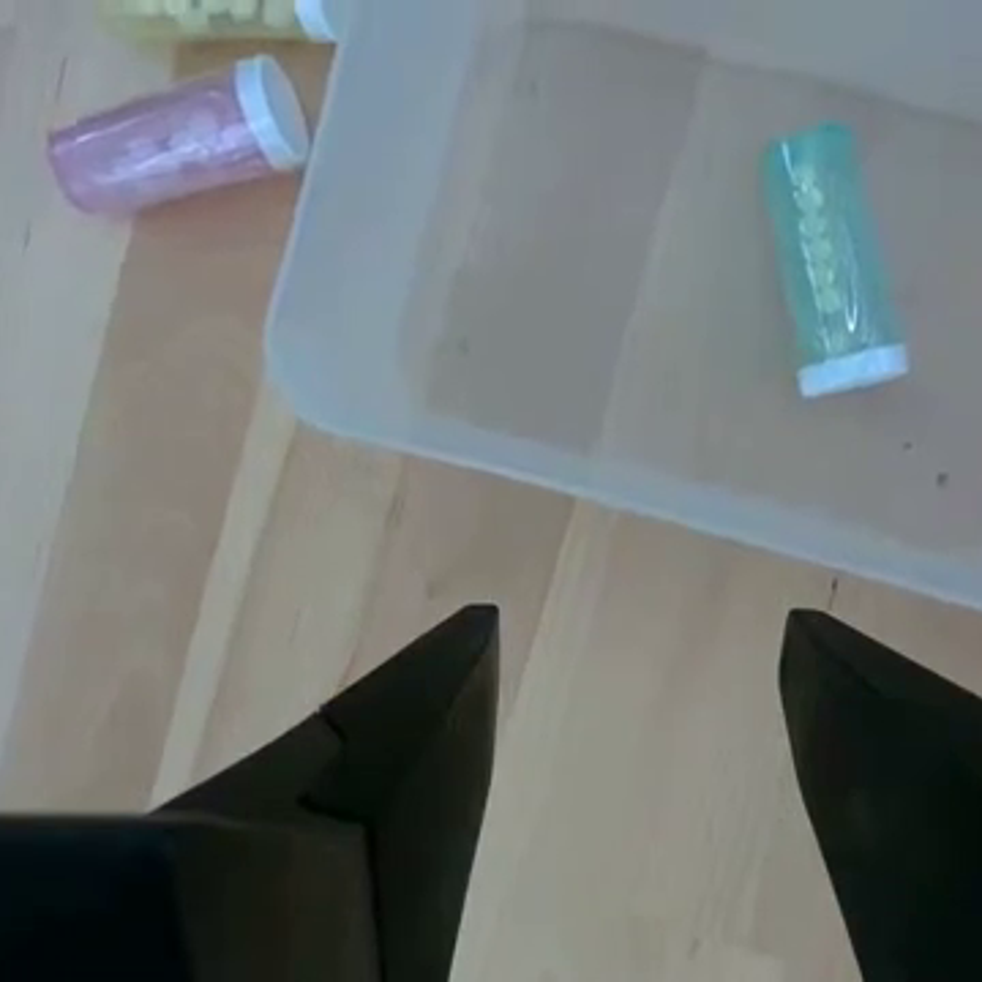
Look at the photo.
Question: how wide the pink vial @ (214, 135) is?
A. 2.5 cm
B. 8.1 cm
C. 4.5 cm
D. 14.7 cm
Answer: A. 2.5 cm

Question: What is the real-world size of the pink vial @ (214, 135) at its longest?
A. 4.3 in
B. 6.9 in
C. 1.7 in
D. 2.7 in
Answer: D. 2.7 in

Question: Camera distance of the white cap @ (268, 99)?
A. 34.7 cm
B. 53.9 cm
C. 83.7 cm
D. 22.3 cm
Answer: D. 22.3 cm

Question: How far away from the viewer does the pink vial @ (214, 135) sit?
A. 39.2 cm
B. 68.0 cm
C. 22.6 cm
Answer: C. 22.6 cm

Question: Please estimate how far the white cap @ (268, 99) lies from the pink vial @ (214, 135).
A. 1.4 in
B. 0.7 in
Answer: B. 0.7 in

